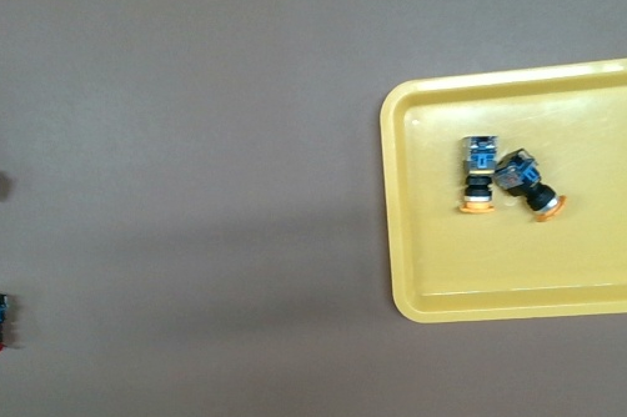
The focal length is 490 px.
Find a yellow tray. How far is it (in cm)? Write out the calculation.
Location: (620, 132)
Edge pixels: (549, 67), (567, 314)
Apparent size = sqrt((567 - 549)**2 + (314 - 67)**2) = 248 px
Physical size ~ 26.2 cm
Depth = focal length * physical size / apparent size = 490 * 26.2 / 248 = 51.8 cm
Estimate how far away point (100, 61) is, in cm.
53.9
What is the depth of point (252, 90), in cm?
53.1
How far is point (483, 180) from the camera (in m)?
0.502
